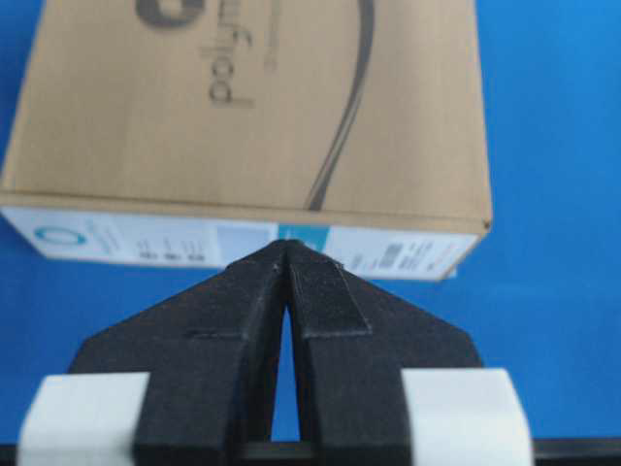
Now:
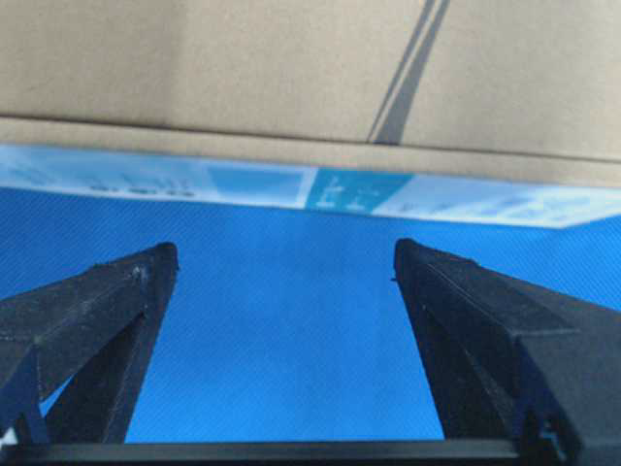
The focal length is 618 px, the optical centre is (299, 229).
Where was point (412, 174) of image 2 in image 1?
[330, 227]
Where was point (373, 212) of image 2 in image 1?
hidden
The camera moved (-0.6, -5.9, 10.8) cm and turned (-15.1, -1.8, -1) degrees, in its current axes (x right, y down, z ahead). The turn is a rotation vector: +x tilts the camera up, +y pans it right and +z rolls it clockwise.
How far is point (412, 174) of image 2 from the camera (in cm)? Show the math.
In image 1: (330, 227)
Lens distortion: small
Corrected for the turn = (330, 227) rotated by (15.1, 1.8, 1) degrees = (353, 61)
Parallax in y = 61 − 174 = -113 px
Pixels from centre = 61 − 229 = -168 px
Depth = (focal length × move down − pixels from centre × move ahead) ÷ parallax = (618 × (-5.9) − (-168) × 10.8) ÷ (-113) = (-3646.2 − (-1814.4)) ÷ (-113) = -1831.8 ÷ (-113) = 16.2 cm
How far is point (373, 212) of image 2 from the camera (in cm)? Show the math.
In image 1: hidden, so can't triangulate
Estimated depth ≈ 22.6 cm
